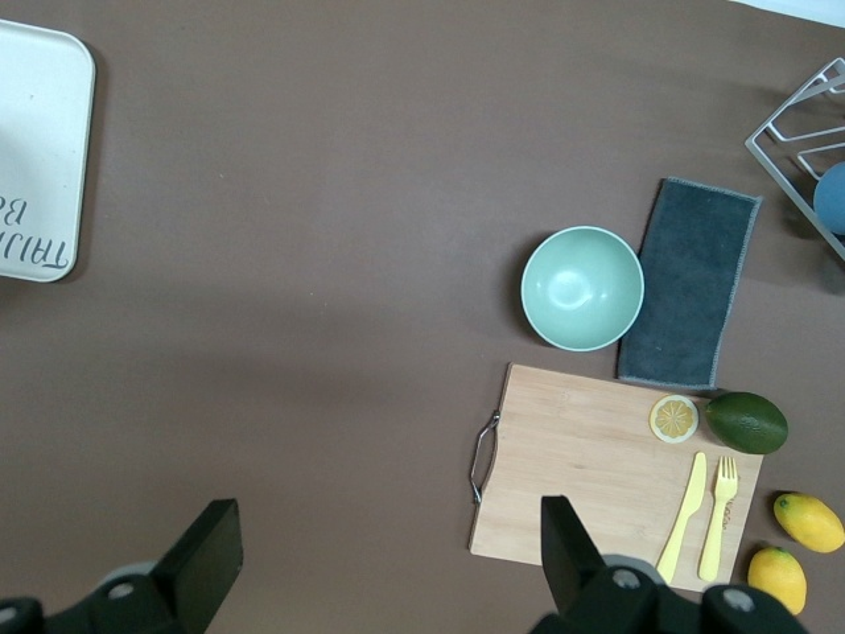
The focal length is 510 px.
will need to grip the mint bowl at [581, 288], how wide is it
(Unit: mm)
131 mm
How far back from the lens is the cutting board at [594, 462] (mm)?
603 mm
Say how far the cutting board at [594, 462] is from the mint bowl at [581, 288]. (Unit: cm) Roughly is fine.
21 cm
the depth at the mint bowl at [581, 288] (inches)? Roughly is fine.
23 in
